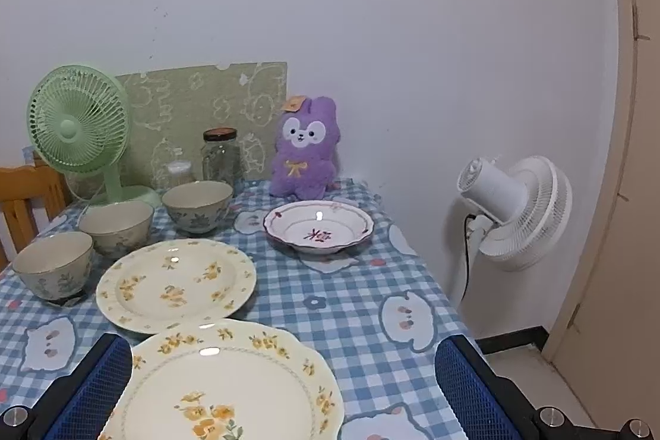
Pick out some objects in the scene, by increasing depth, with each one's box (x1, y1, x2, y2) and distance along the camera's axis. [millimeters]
1. ceramic bowl: [12, 231, 92, 301], 466 mm
2. yellow floral plate: [96, 239, 257, 335], 470 mm
3. green fan: [27, 65, 160, 206], 538 mm
4. ceramic bowl: [162, 181, 233, 233], 560 mm
5. ceramic bowl: [78, 200, 153, 258], 574 mm
6. white red floral plate: [263, 200, 374, 255], 620 mm
7. white fan: [454, 156, 572, 303], 679 mm
8. purple plush toy: [270, 97, 340, 200], 719 mm
9. glass jar: [201, 127, 242, 194], 723 mm
10. green patterned board: [118, 62, 287, 190], 762 mm

